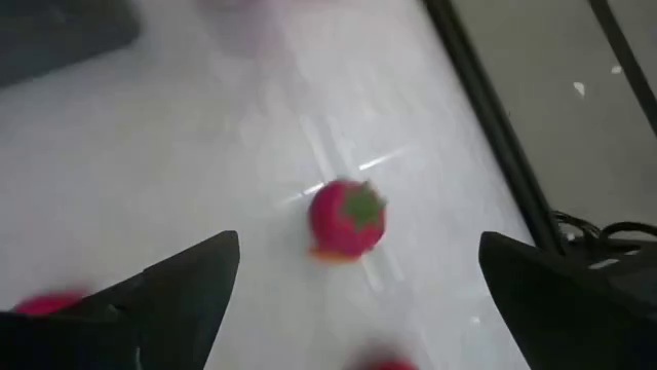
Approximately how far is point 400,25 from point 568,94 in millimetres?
1265

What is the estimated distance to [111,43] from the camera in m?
0.334

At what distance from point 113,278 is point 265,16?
302mm

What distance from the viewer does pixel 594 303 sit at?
6.6 cm

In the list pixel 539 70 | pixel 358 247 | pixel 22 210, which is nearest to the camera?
pixel 358 247

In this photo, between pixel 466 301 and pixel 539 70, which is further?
pixel 539 70

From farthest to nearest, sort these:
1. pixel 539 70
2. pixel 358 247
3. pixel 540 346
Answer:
pixel 539 70 → pixel 358 247 → pixel 540 346

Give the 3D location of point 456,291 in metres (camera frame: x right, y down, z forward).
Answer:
(0.128, 0.106, 0.335)

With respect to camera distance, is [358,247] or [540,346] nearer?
[540,346]

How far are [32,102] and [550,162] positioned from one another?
1.459 meters

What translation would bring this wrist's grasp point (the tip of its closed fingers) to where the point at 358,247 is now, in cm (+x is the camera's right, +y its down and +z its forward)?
(1.4, 3.1, 16.6)

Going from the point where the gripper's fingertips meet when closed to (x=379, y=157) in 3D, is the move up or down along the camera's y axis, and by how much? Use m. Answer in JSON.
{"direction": "up", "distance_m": 0.048}

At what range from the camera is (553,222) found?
33.2 cm

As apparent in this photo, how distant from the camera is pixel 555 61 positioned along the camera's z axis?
1.284 metres

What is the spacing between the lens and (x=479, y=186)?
345 millimetres

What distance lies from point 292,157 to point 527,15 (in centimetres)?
141.0

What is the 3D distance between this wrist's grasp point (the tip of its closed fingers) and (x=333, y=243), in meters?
0.170

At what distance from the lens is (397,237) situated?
0.336 metres

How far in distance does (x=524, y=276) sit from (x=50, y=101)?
420mm

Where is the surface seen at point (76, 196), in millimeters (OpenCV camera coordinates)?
(-246, 10, 321)

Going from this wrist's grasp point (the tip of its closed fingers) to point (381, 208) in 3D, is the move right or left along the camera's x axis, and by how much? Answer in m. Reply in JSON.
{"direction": "right", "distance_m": 0.033}

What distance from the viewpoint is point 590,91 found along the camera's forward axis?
50.44 inches

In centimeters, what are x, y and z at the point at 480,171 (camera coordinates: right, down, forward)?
(15.9, -1.6, 34.7)

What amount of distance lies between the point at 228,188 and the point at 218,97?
0.308 feet

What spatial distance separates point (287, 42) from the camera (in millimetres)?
347

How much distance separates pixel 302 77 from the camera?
34.5cm
